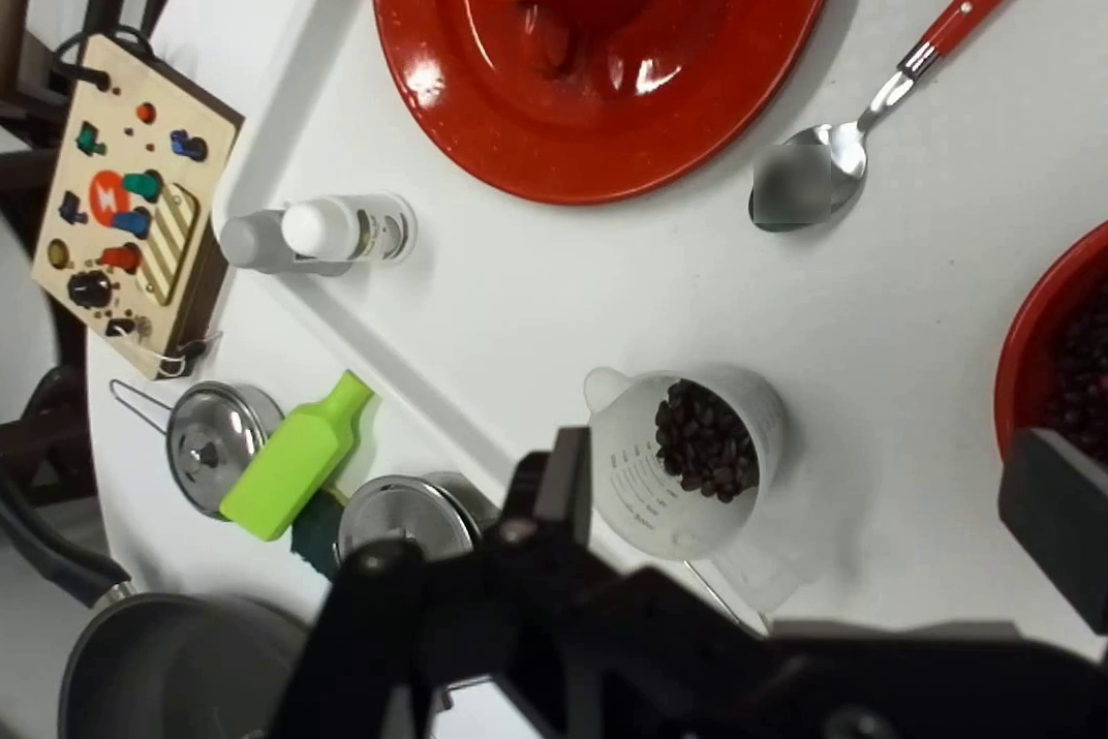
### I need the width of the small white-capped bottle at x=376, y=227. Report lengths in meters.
0.037 meters

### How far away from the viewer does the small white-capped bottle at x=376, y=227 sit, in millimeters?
439 millimeters

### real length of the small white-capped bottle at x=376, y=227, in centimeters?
7.8 centimeters

